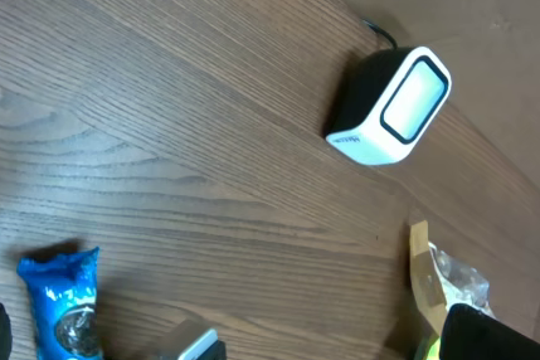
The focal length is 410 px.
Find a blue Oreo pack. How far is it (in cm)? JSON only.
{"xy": [62, 278], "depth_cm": 29.3}
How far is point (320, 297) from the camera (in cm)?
50.1
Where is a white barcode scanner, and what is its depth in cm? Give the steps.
Position in the image: (395, 90)
Endpoints: (348, 157), (424, 47)
Size in pixels = √((424 − 348)² + (157 − 47)²) = 134 px
Actual size ≈ 14.1 cm
Distance from the camera = focal length × actual size / size in pixels = 410 × 14.1 / 134 = 43.1 cm
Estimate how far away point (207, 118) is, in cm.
38.9
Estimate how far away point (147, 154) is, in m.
0.359
